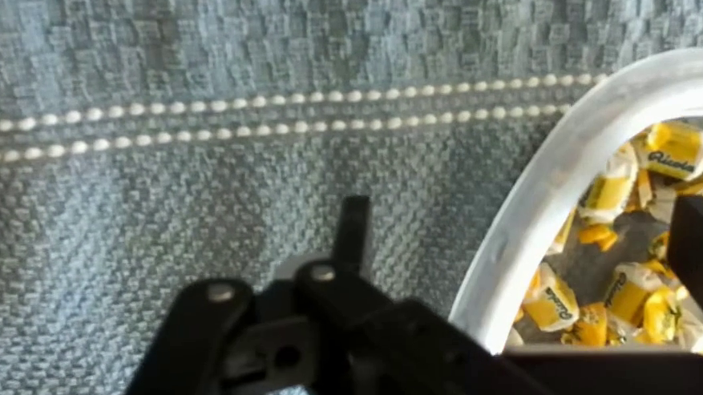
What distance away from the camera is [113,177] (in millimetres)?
177

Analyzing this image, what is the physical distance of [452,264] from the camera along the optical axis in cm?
19.1

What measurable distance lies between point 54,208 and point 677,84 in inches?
7.09

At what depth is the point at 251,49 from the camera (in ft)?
0.557

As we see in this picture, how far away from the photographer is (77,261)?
18.3cm

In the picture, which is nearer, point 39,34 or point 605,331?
point 39,34

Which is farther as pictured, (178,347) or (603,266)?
(603,266)

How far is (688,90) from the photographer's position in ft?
0.508

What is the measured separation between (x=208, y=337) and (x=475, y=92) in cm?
11.2

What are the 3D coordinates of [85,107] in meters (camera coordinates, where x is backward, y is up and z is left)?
(-0.171, 0.025, 0.073)

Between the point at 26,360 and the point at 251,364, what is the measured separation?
0.111 metres

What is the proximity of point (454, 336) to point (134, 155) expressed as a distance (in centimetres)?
11.9

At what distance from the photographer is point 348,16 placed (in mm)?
168

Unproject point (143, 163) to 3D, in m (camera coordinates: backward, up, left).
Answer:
(-0.176, 0.010, 0.059)

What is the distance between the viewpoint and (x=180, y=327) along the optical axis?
10.4 centimetres

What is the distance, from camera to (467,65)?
174 mm

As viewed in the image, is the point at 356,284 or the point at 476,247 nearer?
the point at 356,284

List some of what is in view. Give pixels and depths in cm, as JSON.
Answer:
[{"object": "lunch box", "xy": [546, 196], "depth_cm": 16.2}, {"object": "towel", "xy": [244, 196], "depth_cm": 18.0}, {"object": "wrapped sweets", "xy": [629, 293], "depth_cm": 18.6}]
